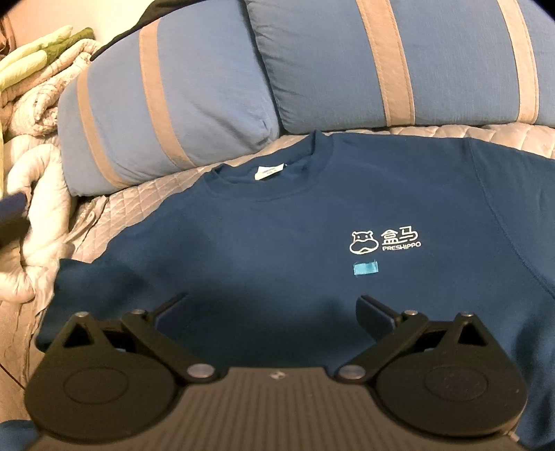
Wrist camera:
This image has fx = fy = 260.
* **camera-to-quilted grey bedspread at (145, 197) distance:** 46.7cm
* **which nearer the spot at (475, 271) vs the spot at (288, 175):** the spot at (475, 271)
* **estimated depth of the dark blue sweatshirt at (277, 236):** 25.2cm
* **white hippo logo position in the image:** (385, 243)
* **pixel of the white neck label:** (269, 171)
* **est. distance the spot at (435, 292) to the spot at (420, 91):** 25.9cm
